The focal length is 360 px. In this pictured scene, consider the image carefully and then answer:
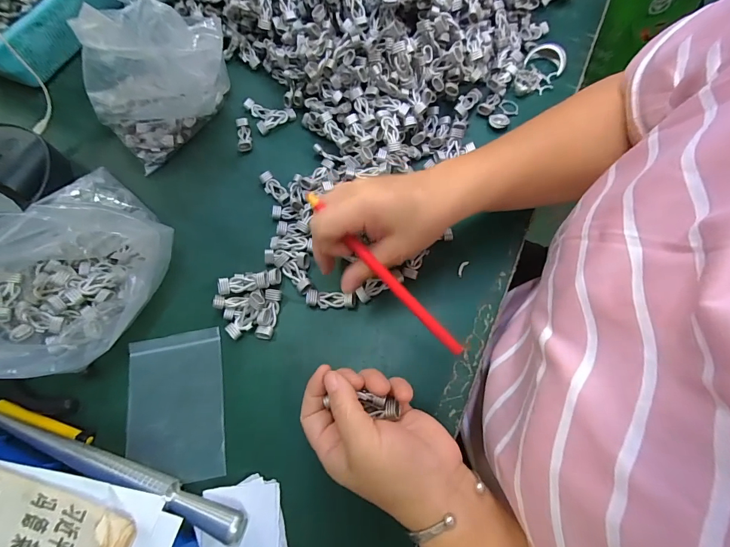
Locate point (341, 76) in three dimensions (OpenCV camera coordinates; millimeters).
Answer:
(-25, -212, 385)

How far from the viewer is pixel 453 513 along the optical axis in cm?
20.7

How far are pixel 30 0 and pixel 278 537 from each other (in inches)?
25.06

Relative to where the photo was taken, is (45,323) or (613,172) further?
(45,323)

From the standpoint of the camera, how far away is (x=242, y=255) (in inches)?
13.96

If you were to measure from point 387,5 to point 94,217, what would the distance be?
1.108 feet

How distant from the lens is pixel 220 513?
0.256 meters

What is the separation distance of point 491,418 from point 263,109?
16.08 inches

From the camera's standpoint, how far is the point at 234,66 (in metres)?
0.465

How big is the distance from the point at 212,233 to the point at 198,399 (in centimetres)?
15.6

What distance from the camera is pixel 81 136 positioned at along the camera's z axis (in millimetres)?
432

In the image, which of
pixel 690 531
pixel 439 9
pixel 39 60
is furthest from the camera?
pixel 39 60

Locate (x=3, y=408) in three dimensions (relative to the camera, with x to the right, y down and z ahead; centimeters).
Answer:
(-30.4, 11.4, 30.2)

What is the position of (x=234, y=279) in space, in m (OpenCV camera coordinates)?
(-0.122, 0.006, 0.335)

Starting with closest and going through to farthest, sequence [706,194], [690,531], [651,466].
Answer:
[690,531], [651,466], [706,194]

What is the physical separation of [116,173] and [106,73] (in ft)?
0.326

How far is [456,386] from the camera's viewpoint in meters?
0.304

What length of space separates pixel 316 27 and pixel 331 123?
98 millimetres

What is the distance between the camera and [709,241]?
0.156m

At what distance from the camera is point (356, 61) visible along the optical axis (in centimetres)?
37.8

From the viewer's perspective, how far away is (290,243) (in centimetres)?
35.3

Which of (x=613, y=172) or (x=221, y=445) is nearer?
(x=613, y=172)

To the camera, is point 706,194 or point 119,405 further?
point 119,405
